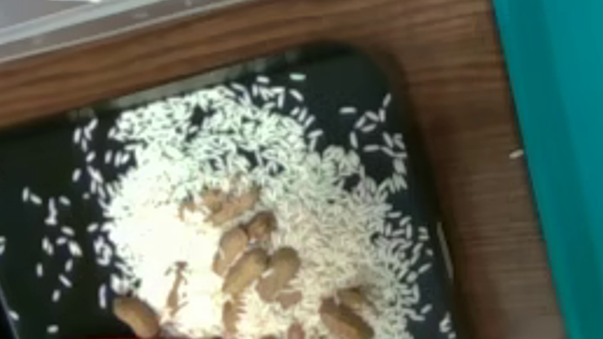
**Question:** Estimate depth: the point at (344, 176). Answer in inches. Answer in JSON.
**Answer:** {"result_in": 12.6}

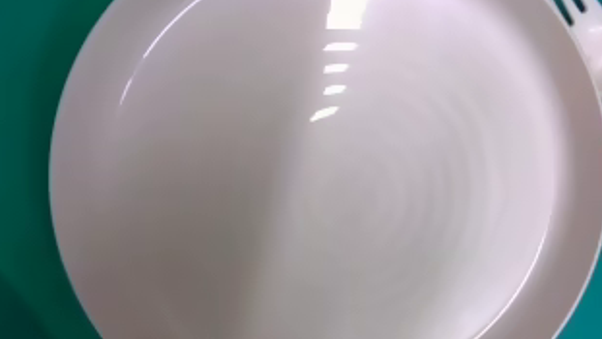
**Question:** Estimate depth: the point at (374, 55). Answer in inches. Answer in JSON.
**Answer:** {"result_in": 8.7}

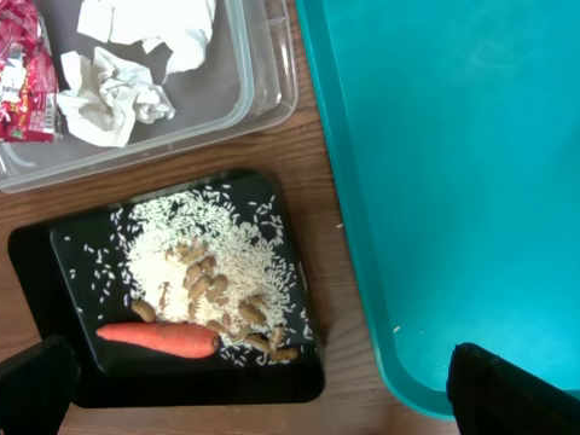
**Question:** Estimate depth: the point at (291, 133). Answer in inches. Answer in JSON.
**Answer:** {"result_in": 11.6}

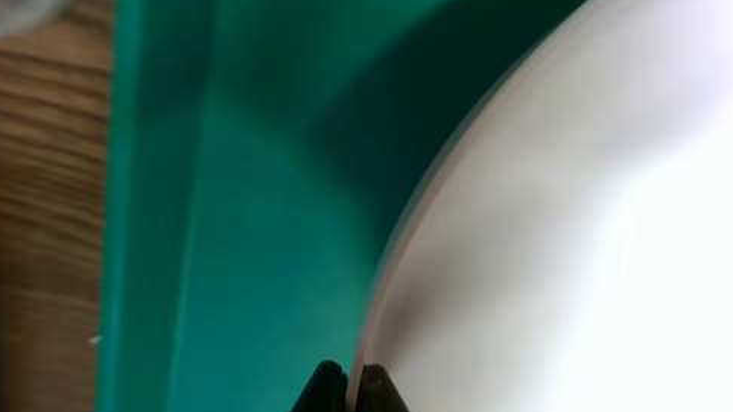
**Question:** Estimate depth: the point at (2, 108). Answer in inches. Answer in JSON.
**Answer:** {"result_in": 4.7}

